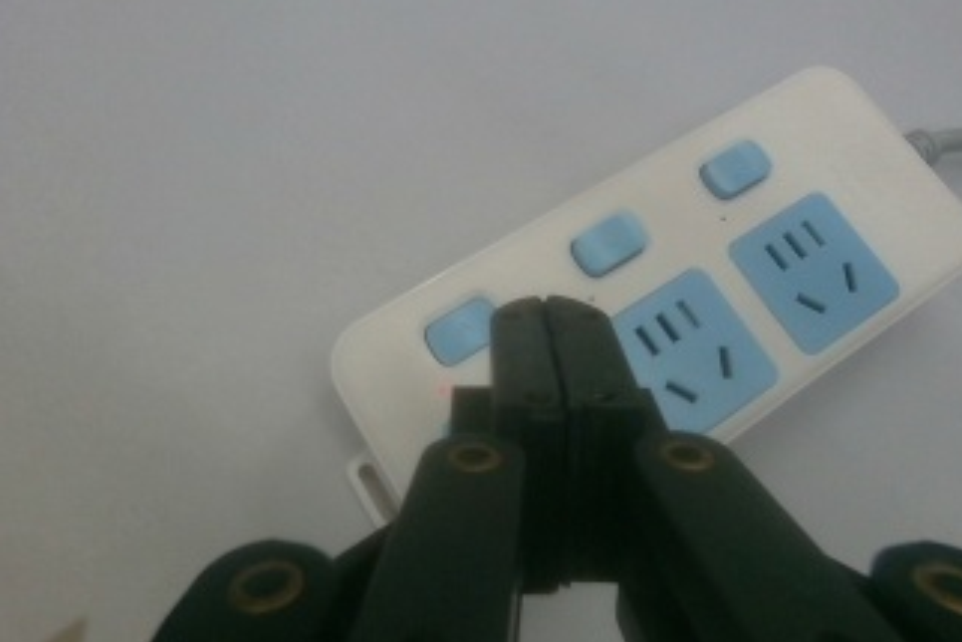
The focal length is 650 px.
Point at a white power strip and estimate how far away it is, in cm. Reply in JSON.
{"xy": [775, 237], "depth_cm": 16.7}
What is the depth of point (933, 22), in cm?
23.1
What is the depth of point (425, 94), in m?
0.207
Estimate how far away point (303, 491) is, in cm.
16.9
